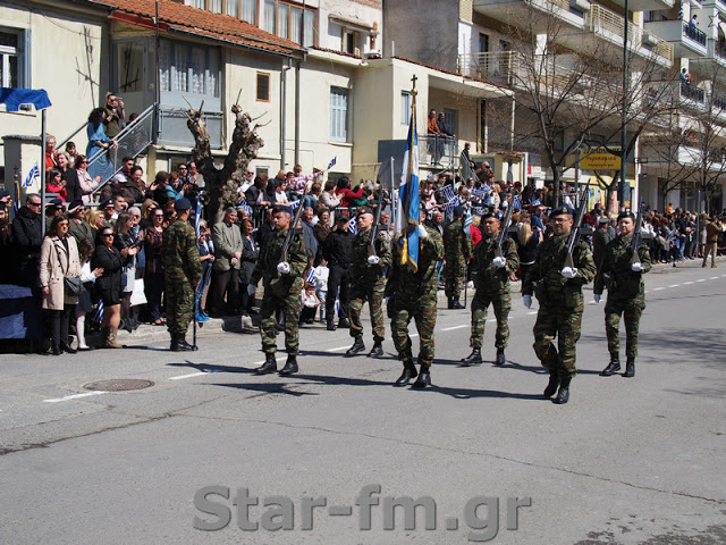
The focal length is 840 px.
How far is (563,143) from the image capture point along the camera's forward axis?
40.5 m

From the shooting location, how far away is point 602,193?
43.9 m

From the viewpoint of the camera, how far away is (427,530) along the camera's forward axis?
16.8 feet

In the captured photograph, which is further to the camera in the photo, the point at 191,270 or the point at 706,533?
the point at 191,270

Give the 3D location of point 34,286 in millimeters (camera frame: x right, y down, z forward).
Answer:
(-4413, 191, 11328)

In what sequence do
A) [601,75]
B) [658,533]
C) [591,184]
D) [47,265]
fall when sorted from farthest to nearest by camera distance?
[591,184], [601,75], [47,265], [658,533]

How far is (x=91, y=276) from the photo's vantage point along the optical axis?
37.4 ft

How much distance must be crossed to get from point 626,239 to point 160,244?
6.81 meters

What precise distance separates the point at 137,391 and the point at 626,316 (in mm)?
5838

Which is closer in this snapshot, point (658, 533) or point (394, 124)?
point (658, 533)

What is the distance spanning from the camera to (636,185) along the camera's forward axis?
47312 millimetres

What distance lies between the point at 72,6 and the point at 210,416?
15.6 metres

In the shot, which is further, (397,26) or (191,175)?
(397,26)

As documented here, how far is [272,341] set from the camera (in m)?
9.86

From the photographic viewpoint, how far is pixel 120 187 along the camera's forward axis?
15109 mm

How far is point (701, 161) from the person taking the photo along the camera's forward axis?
44188 mm

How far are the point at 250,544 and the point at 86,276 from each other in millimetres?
7367

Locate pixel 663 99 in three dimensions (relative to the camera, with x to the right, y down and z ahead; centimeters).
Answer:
(1452, -837, 4078)

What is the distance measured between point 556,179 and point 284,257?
19.6 metres

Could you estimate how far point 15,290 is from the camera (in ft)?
36.5

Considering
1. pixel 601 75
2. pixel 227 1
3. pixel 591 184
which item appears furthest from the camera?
pixel 591 184

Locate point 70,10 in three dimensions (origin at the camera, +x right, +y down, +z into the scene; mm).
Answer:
(-7066, -6325, 20391)

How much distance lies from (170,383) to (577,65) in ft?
91.3
